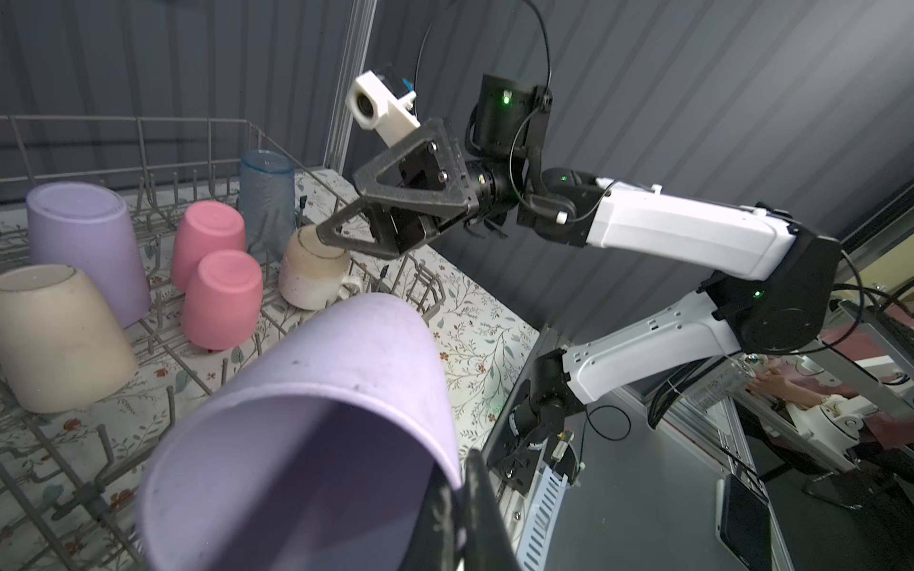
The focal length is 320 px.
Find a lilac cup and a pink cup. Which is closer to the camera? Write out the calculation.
Lilac cup: at (81, 227), depth ≈ 28.4 cm
Pink cup: at (223, 300), depth ≈ 34.7 cm
Depths: 28.4 < 34.7
Closer: lilac cup
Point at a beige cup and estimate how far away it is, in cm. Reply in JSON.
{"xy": [315, 280], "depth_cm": 45.0}
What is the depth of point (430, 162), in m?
0.238
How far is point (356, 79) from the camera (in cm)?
26.6
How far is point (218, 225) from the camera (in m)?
0.387
